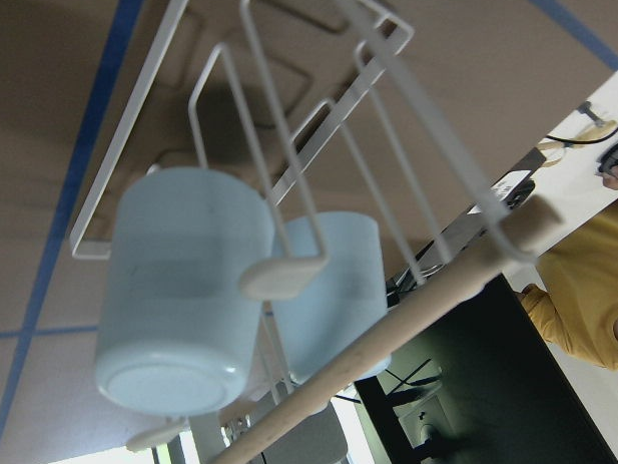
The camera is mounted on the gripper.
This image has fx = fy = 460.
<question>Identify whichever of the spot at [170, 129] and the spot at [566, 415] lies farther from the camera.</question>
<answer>spot at [566, 415]</answer>
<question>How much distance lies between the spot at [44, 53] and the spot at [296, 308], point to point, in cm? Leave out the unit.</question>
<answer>17.3</answer>
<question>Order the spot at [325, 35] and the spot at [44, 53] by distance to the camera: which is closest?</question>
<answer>spot at [44, 53]</answer>
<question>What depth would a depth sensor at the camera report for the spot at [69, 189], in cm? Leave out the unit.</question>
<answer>28.4</answer>
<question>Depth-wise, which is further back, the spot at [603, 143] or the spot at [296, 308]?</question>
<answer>spot at [603, 143]</answer>
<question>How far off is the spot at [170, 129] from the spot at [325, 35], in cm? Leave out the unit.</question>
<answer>10.5</answer>
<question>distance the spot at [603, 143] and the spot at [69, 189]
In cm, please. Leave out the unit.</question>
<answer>79.8</answer>
